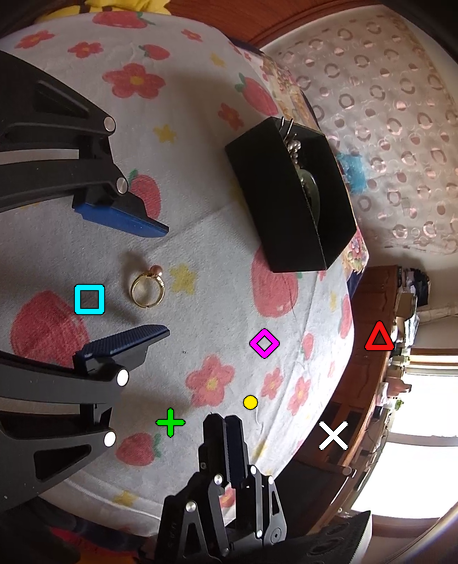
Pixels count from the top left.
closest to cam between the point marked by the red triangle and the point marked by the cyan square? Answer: Pretty sure it's the point marked by the cyan square.
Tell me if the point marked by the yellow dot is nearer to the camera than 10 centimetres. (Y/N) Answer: N
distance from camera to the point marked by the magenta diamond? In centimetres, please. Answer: I'd say 19.2 centimetres.
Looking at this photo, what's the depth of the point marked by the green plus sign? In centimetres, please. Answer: The point marked by the green plus sign sits about 13.1 centimetres away.
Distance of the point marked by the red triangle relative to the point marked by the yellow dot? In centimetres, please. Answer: They're about 152.5 centimetres apart.
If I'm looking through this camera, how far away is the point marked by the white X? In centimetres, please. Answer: Its depth is about 82.7 centimetres.
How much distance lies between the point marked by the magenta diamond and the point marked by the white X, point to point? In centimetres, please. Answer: I get 115.4 centimetres.
